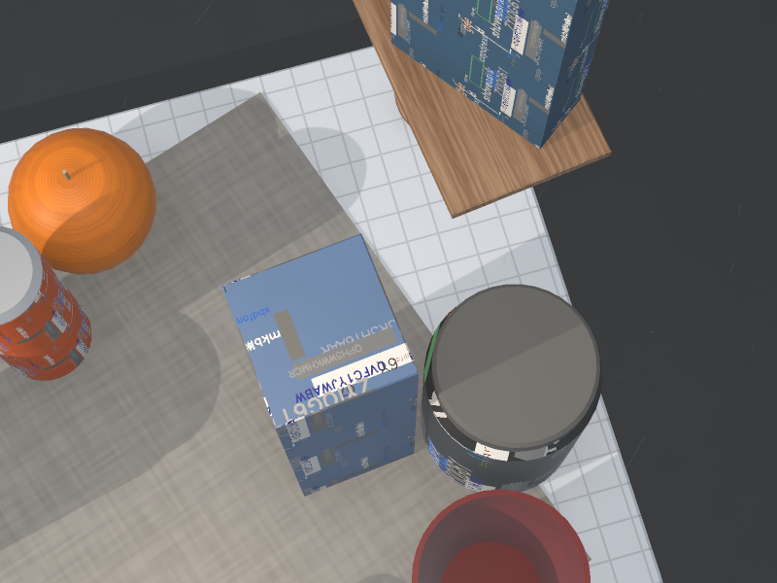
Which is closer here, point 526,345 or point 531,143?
point 526,345

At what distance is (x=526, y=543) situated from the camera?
815 mm

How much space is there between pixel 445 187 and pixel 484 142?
0.108ft

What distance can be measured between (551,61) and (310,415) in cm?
20.1

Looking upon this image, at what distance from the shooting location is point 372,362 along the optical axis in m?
0.653

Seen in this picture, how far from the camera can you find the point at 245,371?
2.845 ft

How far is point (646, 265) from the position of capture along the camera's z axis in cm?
184.2

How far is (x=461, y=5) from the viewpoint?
2.322 ft

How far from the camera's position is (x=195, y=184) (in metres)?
0.899

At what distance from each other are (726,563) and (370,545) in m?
1.005

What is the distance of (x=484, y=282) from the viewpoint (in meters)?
0.883

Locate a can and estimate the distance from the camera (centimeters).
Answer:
[38, 314], 76.1 centimeters

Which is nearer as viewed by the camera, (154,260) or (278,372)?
(278,372)

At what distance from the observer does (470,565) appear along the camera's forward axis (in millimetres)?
832

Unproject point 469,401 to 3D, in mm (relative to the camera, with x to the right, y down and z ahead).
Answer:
(39, 53, 716)

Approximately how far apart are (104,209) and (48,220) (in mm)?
31

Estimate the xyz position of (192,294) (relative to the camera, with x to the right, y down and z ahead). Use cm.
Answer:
(-11.6, 0.2, 88.0)

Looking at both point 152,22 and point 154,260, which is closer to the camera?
point 154,260
